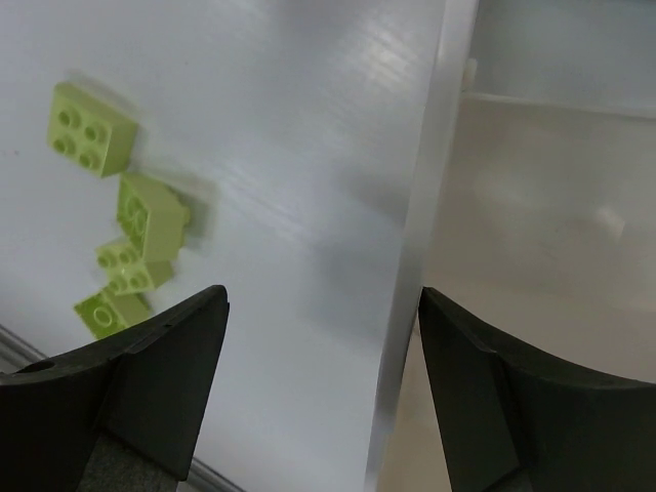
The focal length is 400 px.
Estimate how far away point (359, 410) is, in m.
0.26
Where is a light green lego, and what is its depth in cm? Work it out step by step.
Pixel: (89, 132)
Edge pixels: (72, 159), (104, 104)
Apparent size = sqrt((104 - 72)^2 + (159 - 104)^2) = 64 px
Physical size: about 3.5 cm
Distance = focal length * physical size / apparent size = 400 * 3.5 / 64 = 21.9 cm
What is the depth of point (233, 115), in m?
0.20
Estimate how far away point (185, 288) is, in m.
0.25
